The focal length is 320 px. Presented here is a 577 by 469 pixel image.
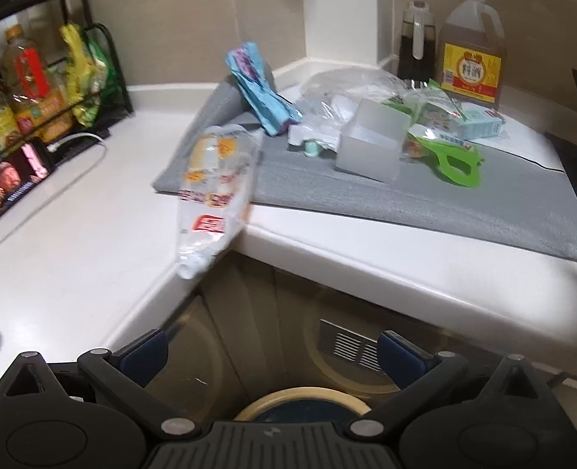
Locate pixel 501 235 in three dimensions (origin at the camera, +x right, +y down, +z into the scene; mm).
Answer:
(207, -3, 263)

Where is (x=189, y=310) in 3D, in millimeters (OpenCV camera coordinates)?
(-100, 77, 309)

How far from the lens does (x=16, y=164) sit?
0.387 m

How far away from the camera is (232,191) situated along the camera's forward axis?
11.31 inches

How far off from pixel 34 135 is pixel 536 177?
2.552 feet

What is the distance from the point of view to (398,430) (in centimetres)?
5.9

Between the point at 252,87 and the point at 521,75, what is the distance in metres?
0.541

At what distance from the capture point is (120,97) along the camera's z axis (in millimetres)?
559

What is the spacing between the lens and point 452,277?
239 millimetres

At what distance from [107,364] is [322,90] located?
442 millimetres

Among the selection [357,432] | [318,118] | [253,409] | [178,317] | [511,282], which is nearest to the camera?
[357,432]

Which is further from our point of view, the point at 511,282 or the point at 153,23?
the point at 153,23

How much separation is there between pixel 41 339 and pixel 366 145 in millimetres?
362

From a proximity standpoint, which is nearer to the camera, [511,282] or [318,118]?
[511,282]

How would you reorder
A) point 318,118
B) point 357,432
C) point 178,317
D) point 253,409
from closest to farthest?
point 357,432 < point 178,317 < point 318,118 < point 253,409

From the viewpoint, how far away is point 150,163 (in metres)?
0.418

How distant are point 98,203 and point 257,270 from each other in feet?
0.730

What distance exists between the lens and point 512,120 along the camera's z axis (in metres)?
0.446

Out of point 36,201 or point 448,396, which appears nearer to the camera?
point 448,396

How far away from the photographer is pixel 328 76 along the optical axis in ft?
1.505

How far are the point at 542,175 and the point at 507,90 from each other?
29.0cm

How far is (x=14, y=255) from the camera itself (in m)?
0.302

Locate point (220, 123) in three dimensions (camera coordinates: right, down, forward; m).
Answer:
(-0.091, -0.153, 0.418)
